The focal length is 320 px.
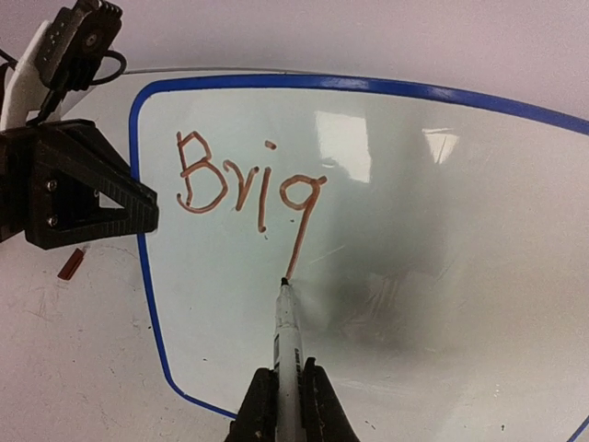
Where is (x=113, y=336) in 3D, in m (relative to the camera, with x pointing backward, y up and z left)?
(-0.264, -0.112, 0.169)

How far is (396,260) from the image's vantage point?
131 millimetres

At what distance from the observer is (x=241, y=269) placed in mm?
156

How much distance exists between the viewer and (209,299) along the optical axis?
168 millimetres

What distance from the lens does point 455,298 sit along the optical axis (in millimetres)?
127

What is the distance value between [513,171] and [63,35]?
0.221 m

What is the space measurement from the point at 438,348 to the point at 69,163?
213 millimetres

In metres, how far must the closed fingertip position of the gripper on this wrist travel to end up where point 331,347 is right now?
0.064

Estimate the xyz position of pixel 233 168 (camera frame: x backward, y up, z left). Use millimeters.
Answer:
(-141, 24, 25)

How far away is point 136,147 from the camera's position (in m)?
0.151

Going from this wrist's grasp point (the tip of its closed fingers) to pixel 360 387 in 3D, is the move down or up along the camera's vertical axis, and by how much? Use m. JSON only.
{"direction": "down", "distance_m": 0.041}

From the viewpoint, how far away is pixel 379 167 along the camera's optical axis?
0.123 m

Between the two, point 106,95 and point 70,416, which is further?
point 106,95

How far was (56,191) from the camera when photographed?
14.6 centimetres

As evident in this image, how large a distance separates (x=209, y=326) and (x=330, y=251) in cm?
8.7

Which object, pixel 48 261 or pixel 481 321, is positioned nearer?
pixel 481 321

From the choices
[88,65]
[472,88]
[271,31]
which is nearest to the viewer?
[88,65]

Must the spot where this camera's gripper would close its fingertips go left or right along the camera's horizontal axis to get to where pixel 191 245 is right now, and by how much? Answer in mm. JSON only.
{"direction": "left", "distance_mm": 52}

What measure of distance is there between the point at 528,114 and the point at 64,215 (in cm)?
23.8

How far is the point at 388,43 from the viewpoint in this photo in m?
0.463

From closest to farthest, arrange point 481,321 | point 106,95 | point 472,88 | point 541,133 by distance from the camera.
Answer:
point 541,133 < point 481,321 < point 472,88 < point 106,95

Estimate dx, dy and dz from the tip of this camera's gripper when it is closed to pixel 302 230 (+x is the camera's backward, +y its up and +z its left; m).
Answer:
(-0.047, 0.047, -0.004)

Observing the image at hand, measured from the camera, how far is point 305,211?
0.138 metres

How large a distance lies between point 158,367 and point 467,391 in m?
0.239

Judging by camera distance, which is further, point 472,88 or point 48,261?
point 472,88

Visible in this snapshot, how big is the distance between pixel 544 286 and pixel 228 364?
17.8 cm

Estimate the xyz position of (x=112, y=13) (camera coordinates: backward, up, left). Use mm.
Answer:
(-134, 118, 99)
